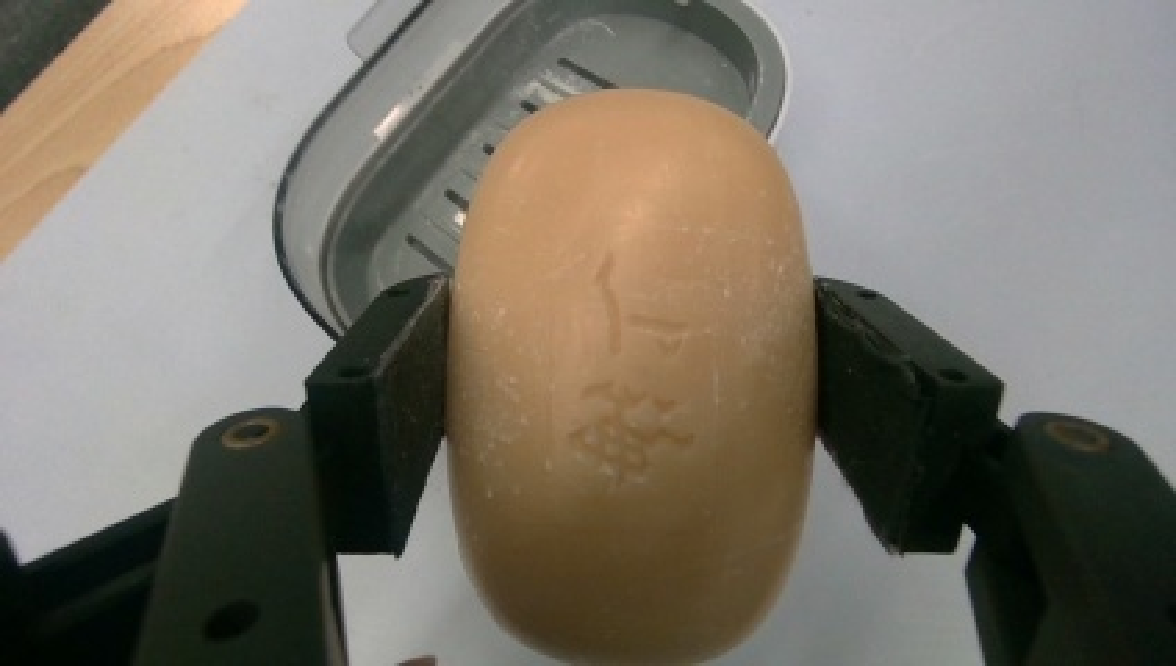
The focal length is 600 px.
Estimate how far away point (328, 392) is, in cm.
7.0
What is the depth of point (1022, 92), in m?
0.193
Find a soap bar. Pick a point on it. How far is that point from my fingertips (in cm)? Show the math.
Where the fingertips would meet: pixel (614, 307), depth ≈ 10.8 cm
Soap bar: pixel (630, 400), depth ≈ 7.7 cm
Ahead = object depth - fingertip depth = 7.7 - 10.8 = -3.1 cm
Right of the fingertips ≈ 0.1 cm
Down from the fingertips ≈ 1.3 cm
Distance = √(ahead² + right² + down²) = √((-3.1)² + 0.1² + 1.3²) = 3.4 cm
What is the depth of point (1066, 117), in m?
0.191
